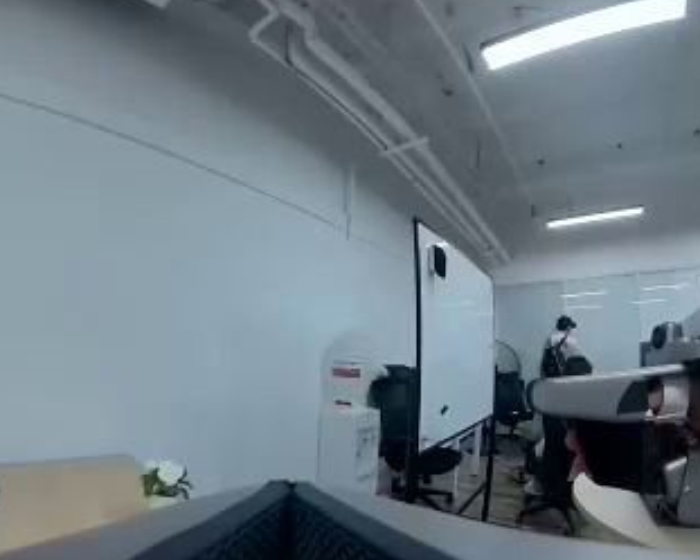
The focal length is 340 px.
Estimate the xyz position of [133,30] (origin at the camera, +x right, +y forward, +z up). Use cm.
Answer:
(-101.5, 133.6, 132.3)

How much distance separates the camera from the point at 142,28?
1377mm

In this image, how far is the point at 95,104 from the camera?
1152mm

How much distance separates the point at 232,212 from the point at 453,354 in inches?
50.22

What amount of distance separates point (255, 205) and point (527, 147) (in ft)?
11.893

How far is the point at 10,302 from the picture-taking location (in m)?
0.803

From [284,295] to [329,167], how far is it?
1.118 m

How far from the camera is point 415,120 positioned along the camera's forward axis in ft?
10.240

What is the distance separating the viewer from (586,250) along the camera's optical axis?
4.784 metres

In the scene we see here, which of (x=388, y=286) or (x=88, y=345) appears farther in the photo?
(x=388, y=286)

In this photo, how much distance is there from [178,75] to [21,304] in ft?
4.541

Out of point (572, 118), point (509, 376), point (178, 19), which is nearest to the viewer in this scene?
point (178, 19)

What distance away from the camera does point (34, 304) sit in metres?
0.874

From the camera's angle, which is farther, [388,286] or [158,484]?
[388,286]

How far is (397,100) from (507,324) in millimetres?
3709

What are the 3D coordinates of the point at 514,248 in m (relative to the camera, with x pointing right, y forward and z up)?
(2.585, 5.302, 0.527)

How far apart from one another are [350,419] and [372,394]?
0.601m

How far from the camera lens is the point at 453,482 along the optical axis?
2.449 meters

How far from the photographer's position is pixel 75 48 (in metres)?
1.082

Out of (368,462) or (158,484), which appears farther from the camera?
(368,462)

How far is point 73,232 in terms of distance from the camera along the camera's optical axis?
1.029 metres

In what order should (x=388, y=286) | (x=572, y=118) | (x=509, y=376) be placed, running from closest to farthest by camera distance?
1. (x=388, y=286)
2. (x=572, y=118)
3. (x=509, y=376)

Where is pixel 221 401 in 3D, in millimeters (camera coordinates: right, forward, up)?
(-603, 1466, -578)
